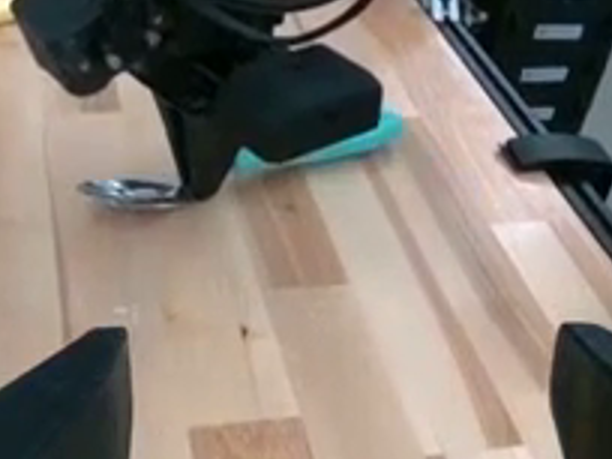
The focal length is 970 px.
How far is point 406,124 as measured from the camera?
57.4 cm

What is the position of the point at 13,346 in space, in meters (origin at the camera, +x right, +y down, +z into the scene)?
(-0.120, 0.048, 0.394)

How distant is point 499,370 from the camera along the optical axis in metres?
0.426

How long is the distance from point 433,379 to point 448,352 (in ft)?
0.063

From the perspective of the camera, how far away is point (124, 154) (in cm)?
50.9

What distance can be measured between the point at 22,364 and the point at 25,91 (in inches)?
8.18

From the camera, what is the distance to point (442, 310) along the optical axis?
45.2 centimetres

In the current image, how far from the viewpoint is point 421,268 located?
473 millimetres

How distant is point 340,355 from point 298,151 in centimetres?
9.2

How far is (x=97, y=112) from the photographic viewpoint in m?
0.536

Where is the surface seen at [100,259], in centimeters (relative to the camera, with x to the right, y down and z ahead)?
(-9.5, 1.4, 44.3)

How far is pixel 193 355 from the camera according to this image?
1.333ft

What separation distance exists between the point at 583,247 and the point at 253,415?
211 millimetres

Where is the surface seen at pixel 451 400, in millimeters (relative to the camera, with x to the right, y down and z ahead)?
(60, 71, 409)

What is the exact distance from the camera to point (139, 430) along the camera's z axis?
37.2 centimetres

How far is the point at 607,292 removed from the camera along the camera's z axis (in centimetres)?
47.8

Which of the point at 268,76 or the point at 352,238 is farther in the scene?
the point at 352,238

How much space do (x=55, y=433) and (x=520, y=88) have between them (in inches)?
33.57

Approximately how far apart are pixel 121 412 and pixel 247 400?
0.982ft
